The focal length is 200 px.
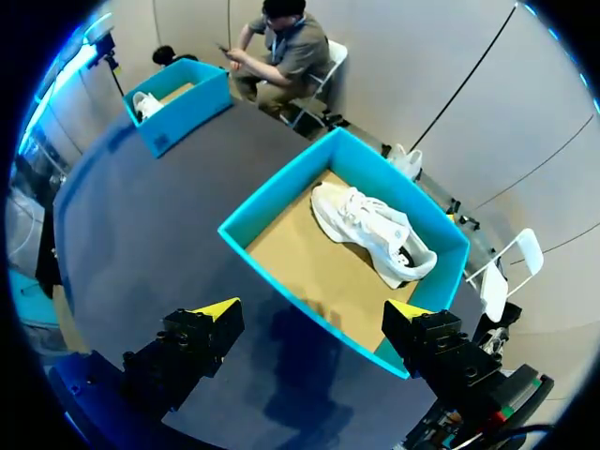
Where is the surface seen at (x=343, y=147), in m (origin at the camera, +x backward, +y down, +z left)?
(-0.390, -0.176, -0.065)

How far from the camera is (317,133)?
153.5 cm

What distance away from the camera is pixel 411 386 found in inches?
13.11

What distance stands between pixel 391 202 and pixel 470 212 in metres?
1.652

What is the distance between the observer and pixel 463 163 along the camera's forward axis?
3.700 ft

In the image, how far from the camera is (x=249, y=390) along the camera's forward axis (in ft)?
0.962

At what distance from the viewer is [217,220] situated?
15.76 inches

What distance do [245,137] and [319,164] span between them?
9.78 inches

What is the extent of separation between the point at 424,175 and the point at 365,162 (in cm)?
145.9

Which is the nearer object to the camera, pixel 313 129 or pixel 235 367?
pixel 235 367

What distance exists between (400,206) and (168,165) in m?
0.615

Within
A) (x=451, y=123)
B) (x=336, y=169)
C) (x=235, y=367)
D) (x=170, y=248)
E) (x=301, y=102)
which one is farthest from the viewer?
(x=301, y=102)

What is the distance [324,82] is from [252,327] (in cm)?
142.5

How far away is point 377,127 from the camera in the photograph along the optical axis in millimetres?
1397

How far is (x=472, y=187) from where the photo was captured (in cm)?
122.1

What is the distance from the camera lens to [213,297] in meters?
0.348

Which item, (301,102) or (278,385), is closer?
(278,385)

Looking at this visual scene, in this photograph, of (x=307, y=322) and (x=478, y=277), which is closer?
(x=307, y=322)

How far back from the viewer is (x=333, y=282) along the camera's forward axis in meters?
0.393

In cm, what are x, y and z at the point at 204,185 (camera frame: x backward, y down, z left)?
(-42.2, -11.1, 26.4)

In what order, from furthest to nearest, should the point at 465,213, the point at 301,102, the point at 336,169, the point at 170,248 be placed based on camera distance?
1. the point at 465,213
2. the point at 301,102
3. the point at 336,169
4. the point at 170,248

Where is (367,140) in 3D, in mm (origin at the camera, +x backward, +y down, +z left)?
(-1613, -822, -498)

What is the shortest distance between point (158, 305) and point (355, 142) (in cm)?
54.6
